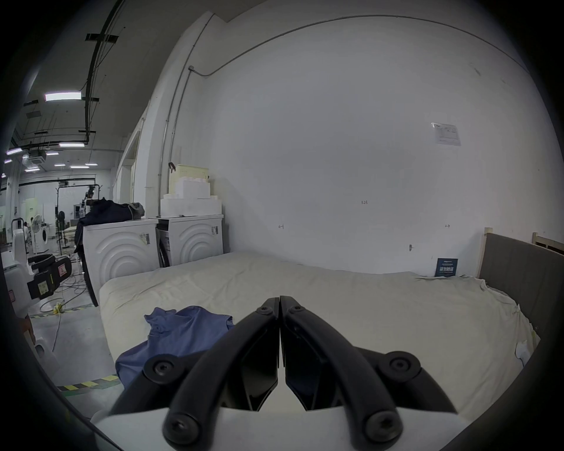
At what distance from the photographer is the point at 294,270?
1053mm

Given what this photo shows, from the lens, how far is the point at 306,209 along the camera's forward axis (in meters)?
1.234

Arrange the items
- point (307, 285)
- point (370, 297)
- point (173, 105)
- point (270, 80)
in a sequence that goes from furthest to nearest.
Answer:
point (173, 105), point (270, 80), point (307, 285), point (370, 297)

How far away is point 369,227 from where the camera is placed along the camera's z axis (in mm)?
1014

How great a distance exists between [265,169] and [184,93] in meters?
1.940

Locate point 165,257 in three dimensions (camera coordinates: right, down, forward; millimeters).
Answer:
(-921, 249, 1089)

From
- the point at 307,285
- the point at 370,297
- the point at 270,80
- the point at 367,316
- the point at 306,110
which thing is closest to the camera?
the point at 367,316

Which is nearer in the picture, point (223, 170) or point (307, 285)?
point (307, 285)

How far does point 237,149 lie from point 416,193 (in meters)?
1.601

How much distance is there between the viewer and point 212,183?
1776mm

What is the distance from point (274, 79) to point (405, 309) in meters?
2.053

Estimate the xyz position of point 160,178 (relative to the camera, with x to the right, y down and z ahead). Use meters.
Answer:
(-1.496, -0.575, 1.637)

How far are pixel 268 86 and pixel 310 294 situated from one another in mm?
1838

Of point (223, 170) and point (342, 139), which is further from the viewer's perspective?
point (223, 170)

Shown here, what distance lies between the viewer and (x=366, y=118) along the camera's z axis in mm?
931

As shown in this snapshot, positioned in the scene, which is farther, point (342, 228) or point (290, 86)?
point (290, 86)

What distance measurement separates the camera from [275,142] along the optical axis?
4.318 ft

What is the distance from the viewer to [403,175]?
0.868 meters

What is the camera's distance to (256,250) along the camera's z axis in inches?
59.43

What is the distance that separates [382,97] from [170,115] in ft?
7.868

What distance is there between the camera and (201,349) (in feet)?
1.174

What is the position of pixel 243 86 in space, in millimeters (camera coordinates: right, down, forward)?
(-455, -1621, 1463)

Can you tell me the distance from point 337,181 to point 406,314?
91.6 centimetres
